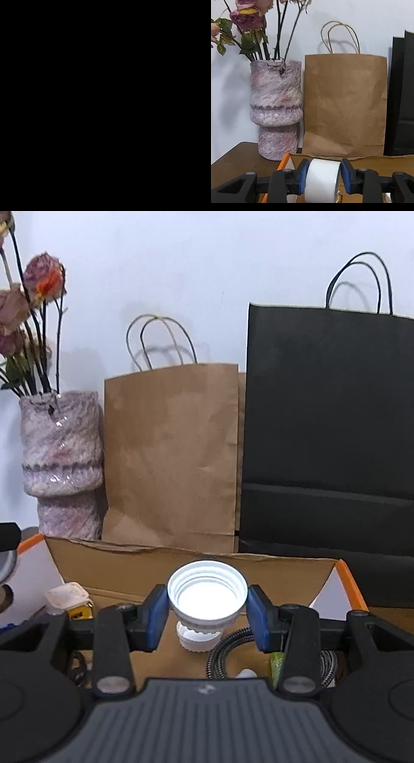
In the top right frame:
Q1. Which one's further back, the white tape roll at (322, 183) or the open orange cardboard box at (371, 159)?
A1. I think the open orange cardboard box.

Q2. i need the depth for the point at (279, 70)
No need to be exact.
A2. The point at (279, 70) sits about 337 millimetres away.

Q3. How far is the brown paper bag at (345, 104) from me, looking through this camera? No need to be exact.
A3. Its depth is about 375 millimetres.

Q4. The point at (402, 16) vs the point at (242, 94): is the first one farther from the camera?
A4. No.

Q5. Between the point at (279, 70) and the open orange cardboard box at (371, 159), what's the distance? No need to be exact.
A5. Somewhere around 250 millimetres.

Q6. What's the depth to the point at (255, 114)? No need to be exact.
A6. Its depth is about 359 millimetres.

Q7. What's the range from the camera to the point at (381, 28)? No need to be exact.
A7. Roughly 392 millimetres.

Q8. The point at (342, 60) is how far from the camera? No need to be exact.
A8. 376 millimetres from the camera.

